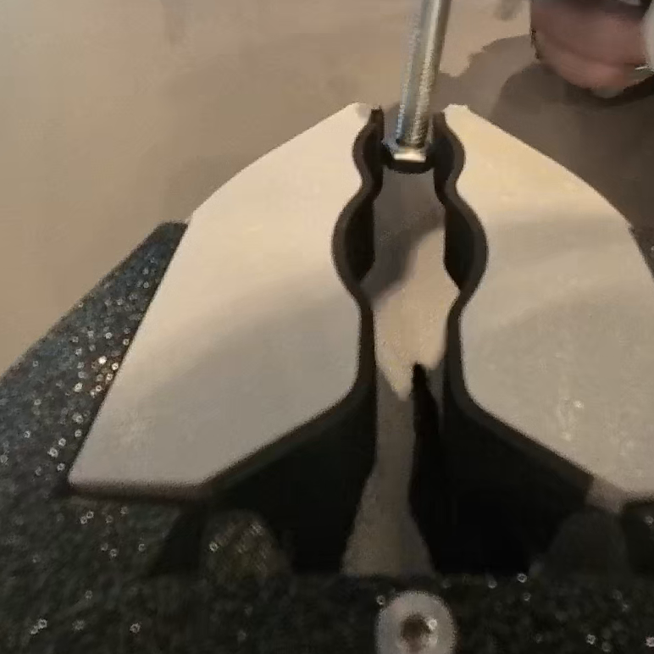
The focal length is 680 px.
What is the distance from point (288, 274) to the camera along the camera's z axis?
0.089 meters

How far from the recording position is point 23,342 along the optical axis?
192mm

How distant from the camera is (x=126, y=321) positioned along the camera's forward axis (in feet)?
0.281

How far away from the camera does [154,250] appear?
0.309 feet
